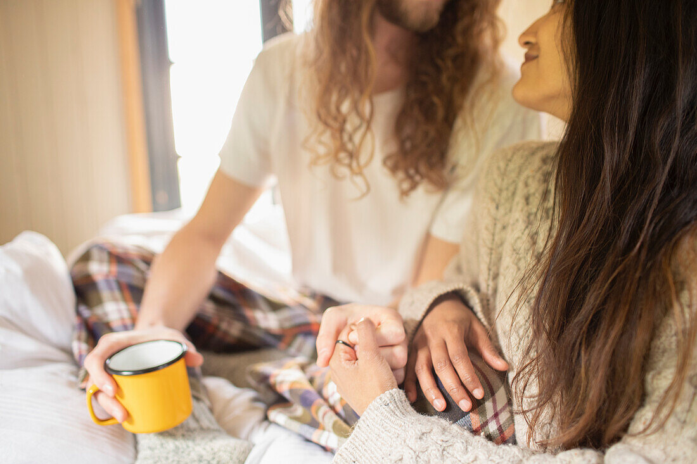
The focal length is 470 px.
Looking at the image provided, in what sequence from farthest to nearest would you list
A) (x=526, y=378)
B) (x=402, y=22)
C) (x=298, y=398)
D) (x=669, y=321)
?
1. (x=402, y=22)
2. (x=298, y=398)
3. (x=526, y=378)
4. (x=669, y=321)

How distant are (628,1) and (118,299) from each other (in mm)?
751

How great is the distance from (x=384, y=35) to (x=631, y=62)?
0.50 meters

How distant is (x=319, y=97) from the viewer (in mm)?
776

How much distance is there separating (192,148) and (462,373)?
546 millimetres

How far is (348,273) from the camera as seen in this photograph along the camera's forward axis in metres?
0.89

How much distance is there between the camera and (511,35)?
733 millimetres

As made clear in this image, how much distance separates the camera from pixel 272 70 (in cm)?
84

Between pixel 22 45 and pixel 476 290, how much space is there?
26.1 inches

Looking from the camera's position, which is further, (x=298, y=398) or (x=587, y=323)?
(x=298, y=398)

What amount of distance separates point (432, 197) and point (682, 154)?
0.48 metres

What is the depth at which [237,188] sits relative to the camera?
0.83m

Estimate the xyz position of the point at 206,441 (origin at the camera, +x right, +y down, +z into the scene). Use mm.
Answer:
(-161, 238, 532)

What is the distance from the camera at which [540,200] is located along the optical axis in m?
0.57

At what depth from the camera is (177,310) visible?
0.71 meters

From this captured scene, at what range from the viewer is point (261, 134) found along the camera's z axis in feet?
2.80

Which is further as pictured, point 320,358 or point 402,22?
point 402,22

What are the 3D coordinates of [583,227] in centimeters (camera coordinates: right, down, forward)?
(21, 0, 42)

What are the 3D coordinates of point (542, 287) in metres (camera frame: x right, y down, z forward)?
(0.18, 0.05, 0.44)

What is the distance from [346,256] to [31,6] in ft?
1.96

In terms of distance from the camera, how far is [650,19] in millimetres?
386

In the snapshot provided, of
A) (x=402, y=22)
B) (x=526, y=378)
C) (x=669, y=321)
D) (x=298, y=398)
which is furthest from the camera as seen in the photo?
(x=402, y=22)

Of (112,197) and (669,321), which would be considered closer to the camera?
(669,321)
